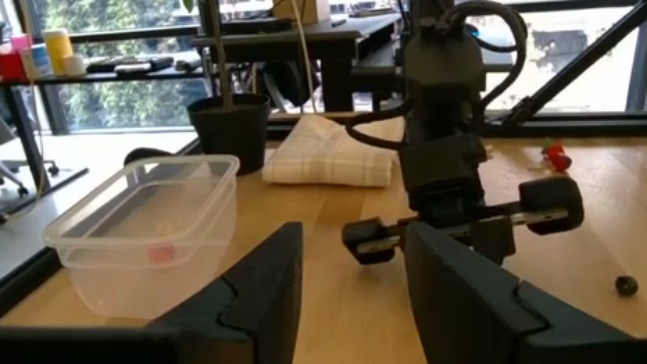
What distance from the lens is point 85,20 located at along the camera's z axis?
3284mm

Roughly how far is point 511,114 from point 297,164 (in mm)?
375

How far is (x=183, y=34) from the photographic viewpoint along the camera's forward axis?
3247 millimetres

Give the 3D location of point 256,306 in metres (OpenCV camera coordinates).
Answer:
(-0.010, 0.018, 0.066)

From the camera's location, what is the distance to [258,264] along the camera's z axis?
8.0 cm

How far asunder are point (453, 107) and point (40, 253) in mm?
422

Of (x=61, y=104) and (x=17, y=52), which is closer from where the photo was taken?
(x=17, y=52)

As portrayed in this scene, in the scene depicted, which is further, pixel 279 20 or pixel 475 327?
pixel 279 20

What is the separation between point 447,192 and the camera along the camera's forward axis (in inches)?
14.21

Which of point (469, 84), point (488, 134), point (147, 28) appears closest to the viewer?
point (469, 84)

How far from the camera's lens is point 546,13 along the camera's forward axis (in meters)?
3.000

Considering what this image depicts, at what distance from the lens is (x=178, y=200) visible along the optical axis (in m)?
0.496

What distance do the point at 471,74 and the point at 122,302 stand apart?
0.338 meters

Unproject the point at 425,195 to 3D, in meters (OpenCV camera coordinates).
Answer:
(0.082, 0.010, 0.364)

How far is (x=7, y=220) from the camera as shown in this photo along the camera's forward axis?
256.0cm

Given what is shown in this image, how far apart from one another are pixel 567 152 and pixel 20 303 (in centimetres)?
69.5

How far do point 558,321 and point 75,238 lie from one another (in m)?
0.366

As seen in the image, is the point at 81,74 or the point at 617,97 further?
the point at 617,97

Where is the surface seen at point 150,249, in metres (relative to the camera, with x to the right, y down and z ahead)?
(-0.132, 0.051, 0.344)

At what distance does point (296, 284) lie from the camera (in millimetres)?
90

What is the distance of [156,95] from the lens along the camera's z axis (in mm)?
3332

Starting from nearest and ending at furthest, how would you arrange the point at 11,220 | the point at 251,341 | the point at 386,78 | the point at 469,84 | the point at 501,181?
the point at 251,341
the point at 469,84
the point at 501,181
the point at 386,78
the point at 11,220

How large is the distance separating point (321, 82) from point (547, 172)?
63.0 cm
